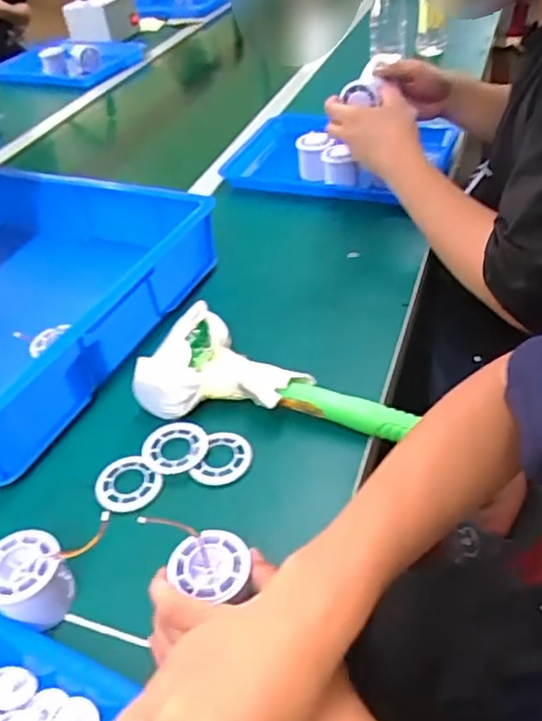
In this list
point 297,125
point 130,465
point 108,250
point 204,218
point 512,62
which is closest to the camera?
point 130,465

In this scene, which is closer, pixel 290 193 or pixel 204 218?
pixel 204 218

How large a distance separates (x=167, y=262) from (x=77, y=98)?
1352 mm

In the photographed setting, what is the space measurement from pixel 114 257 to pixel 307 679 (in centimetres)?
69.9

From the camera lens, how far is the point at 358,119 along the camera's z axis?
2.606 feet

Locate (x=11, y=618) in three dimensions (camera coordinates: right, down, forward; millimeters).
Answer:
(-185, 184, 449)

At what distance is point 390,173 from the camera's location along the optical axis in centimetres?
76.5

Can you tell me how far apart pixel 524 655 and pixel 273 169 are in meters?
0.750

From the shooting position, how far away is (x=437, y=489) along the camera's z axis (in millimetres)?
410

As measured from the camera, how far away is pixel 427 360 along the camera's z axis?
843 mm

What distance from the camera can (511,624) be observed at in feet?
1.736

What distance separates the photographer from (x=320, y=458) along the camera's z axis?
1.869 feet

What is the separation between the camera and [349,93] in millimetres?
860

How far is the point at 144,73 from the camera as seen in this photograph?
208.2cm

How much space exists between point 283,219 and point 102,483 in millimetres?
486

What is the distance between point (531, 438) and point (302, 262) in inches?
18.85

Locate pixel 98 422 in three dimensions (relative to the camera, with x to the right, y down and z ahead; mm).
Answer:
(-176, 63, 638)

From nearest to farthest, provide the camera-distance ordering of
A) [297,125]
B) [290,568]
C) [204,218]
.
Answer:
[290,568] < [204,218] < [297,125]

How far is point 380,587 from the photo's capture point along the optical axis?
36.5 centimetres

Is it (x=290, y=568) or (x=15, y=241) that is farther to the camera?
(x=15, y=241)

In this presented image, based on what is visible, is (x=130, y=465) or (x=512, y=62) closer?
(x=130, y=465)

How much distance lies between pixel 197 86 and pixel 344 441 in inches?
92.20

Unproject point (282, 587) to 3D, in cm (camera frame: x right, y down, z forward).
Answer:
(0.7, 13.3, 36.6)
